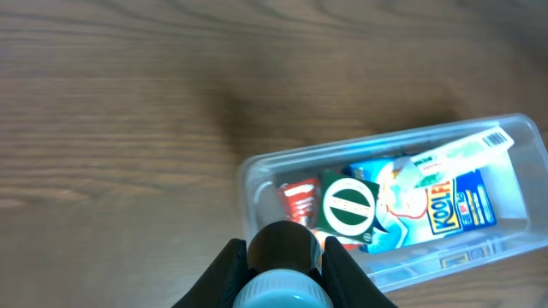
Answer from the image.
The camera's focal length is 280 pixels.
Prompt: From this vantage point, how far off is the spot at column 181, row 227?
A) 18.1 centimetres
B) 30.7 centimetres
Response: B) 30.7 centimetres

Prompt: From this vantage point, how far off is the spot at column 220, row 218?
A) 58.2 centimetres
B) 31.5 centimetres
Response: B) 31.5 centimetres

Prompt: What depth does the camera see the spot at column 307, row 83 at?
A) 19.7 centimetres
B) 36.7 centimetres
C) 5.7 centimetres
D) 10.6 centimetres
Response: B) 36.7 centimetres

Prompt: The spot at column 359, row 38 — depth?
A) 155.3 centimetres
B) 78.3 centimetres
C) 307.8 centimetres
D) 39.5 centimetres
Response: D) 39.5 centimetres

Prompt: How much distance lies between the spot at column 149, row 287 and the spot at column 220, row 218, point to point?
A) 5.9 centimetres
B) 29.1 centimetres
C) 17.1 centimetres
D) 10.1 centimetres
Response: D) 10.1 centimetres

Prompt: Estimate the distance from the camera to the spot at column 149, row 287.
A) 14.5 centimetres
B) 29.0 centimetres
Response: B) 29.0 centimetres

Prompt: How far does the spot at column 50, row 171 lie from the point of view of this shot?
A) 50.3 centimetres
B) 29.6 centimetres
Response: B) 29.6 centimetres

